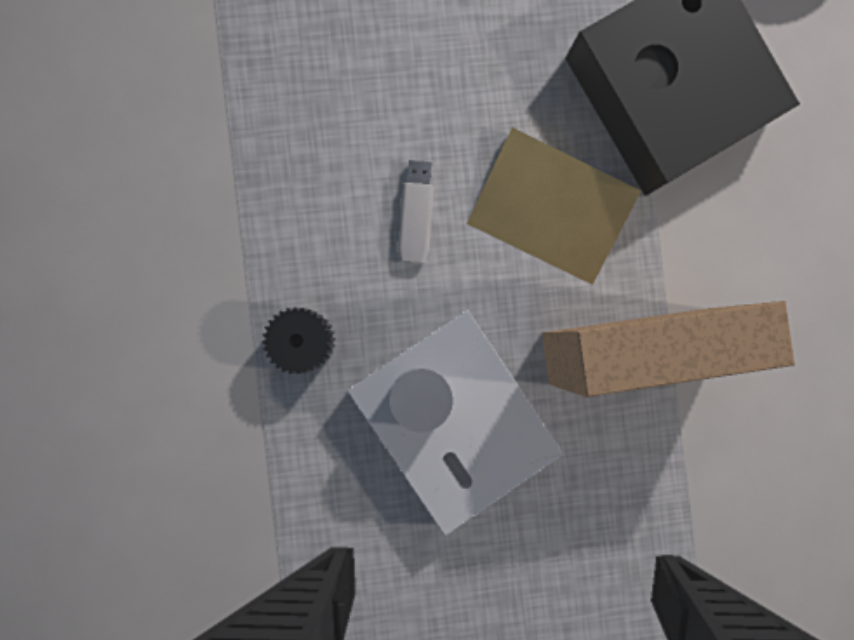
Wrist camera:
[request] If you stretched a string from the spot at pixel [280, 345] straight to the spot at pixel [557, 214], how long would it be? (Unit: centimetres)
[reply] approx. 15.5cm
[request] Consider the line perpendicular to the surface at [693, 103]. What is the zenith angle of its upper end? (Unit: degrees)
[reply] approx. 0 degrees
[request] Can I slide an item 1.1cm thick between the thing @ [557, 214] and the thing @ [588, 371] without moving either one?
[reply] yep
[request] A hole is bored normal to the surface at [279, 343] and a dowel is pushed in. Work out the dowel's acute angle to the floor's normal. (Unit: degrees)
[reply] approx. 0 degrees
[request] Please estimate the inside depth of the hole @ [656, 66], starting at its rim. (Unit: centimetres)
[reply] approx. 0.5cm
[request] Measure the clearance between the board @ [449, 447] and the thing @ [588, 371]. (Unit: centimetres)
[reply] approx. 1.6cm
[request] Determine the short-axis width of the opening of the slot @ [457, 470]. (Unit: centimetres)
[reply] approx. 0.7cm
